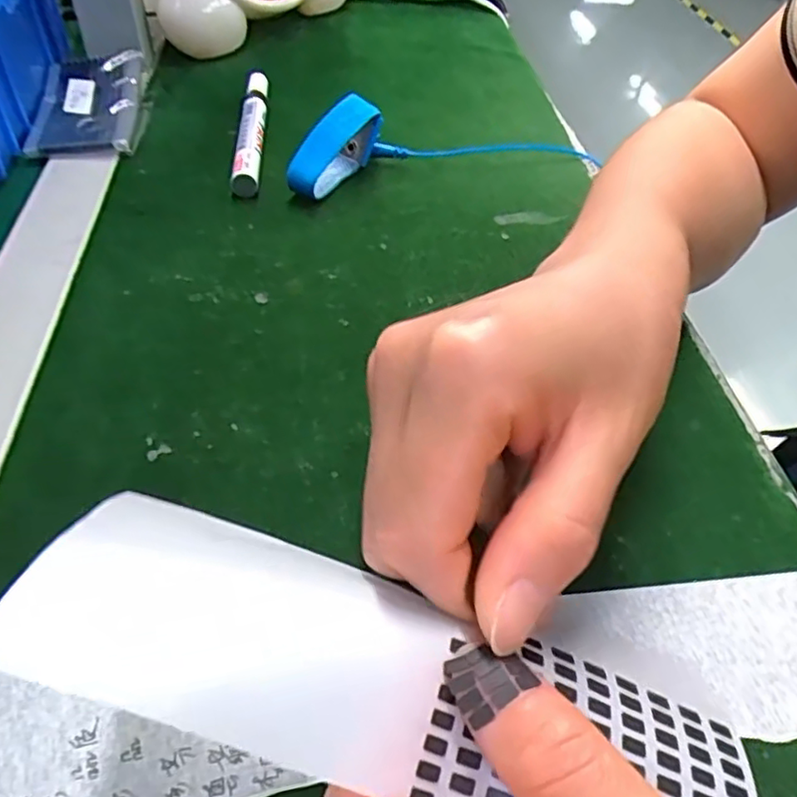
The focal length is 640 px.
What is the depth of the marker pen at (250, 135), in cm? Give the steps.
Edges: (257, 70), (242, 199)
True size parallel to the image plane ~ 8.3 cm
Apparent size = sqrt((257 - 242)**2 + (199 - 70)**2) = 130 px
Depth = focal length * true size / apparent size = 640 * 8.3 / 130 = 40.9 cm
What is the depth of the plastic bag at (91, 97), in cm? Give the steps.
Edges: (37, 112), (142, 112)
True size parallel to the image plane ~ 6.8 cm
Apparent size = 142 - 37 = 105 px
Depth = focal length * true size / apparent size = 640 * 6.8 / 105 = 41.4 cm
